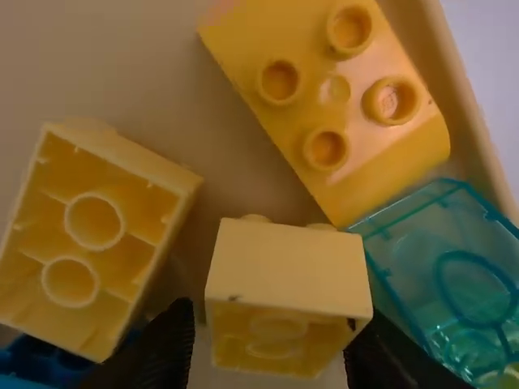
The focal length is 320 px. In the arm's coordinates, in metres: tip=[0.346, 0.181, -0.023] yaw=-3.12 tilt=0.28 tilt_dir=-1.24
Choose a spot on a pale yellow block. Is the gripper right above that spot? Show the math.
Pale yellow block: at (288, 271)
Spot straight below the gripper: (268, 312)
Error right in the picture: about 0.007 m
Error up in the picture: about 0.024 m
Picture right, in the arm's axes = (cos(yaw), sin(yaw)) = (cos(-3.12), sin(-3.12)) = (-1.000, -0.022)
Picture up, in the arm's axes = (-sin(yaw), cos(yaw)) = (0.022, -1.000)
Move = error right * picture right + error up * picture up = 0.007 * (-1.000, -0.022) + 0.024 * (0.022, -1.000) = (-0.006, -0.024) m
New position = tip + move = (0.346, 0.181) + (-0.006, -0.024) = (0.340, 0.157) m
Distance to move = sqrt((-0.006)^2 + (-0.024)^2) = 0.025 m
Lined up (within 0.02 m)? 0.025 >= 0.02, so no
